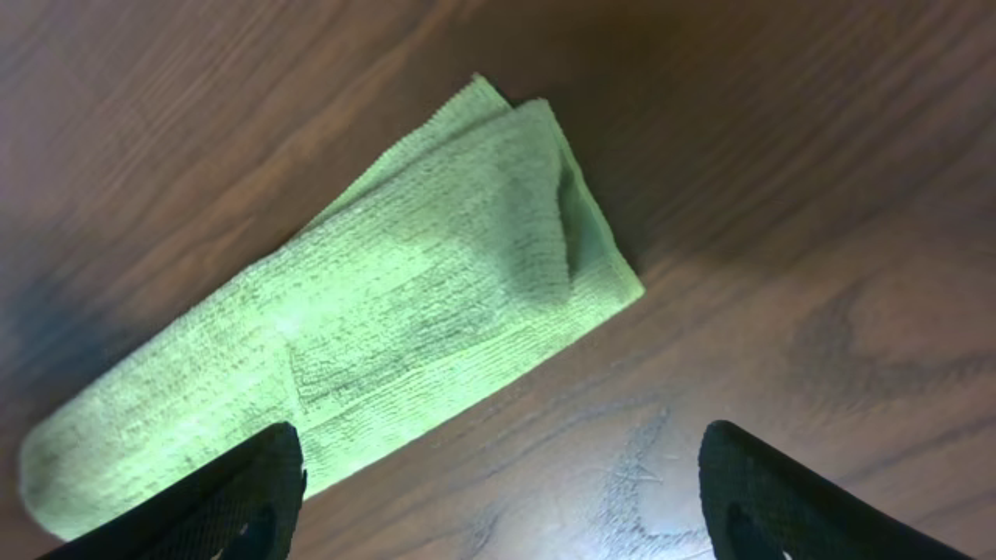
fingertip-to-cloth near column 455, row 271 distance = 10.6 centimeters.
